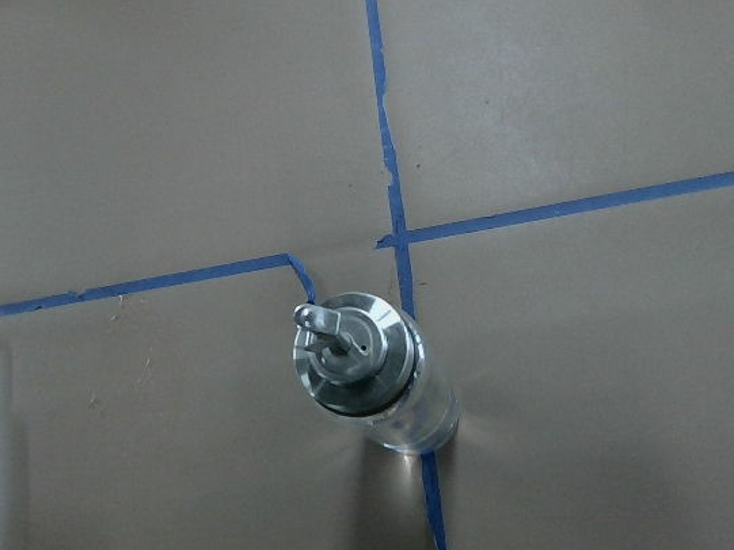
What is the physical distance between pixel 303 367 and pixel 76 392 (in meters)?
0.28

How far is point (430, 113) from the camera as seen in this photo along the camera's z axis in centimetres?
49.4

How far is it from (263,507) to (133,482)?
0.10m

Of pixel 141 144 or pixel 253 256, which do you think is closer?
pixel 253 256

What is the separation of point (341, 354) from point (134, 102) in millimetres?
408

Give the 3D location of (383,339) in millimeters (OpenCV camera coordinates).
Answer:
(7, 27, 262)

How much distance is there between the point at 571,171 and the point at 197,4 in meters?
0.38

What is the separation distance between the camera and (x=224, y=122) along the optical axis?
1.746 feet

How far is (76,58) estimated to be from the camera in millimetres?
595

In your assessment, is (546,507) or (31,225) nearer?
(546,507)

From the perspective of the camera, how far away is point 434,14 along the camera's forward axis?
0.53 metres

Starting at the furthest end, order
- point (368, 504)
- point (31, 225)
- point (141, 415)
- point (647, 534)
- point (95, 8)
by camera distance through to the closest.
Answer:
point (95, 8) → point (31, 225) → point (141, 415) → point (368, 504) → point (647, 534)

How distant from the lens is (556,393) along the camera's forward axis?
401 millimetres

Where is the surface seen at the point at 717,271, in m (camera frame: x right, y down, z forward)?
(0.228, -0.002, 0.407)

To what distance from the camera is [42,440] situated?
46.2 cm

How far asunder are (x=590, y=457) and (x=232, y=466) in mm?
233

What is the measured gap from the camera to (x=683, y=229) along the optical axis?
16.59 inches

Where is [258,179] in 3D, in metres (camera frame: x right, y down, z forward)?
(-0.087, -0.077, 0.505)

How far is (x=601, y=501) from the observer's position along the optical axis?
0.37 m

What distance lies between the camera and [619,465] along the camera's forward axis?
1.244 ft

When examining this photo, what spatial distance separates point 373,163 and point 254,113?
0.12m

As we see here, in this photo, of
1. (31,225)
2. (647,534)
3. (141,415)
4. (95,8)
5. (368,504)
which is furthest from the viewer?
(95,8)

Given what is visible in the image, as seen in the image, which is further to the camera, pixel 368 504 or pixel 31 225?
pixel 31 225
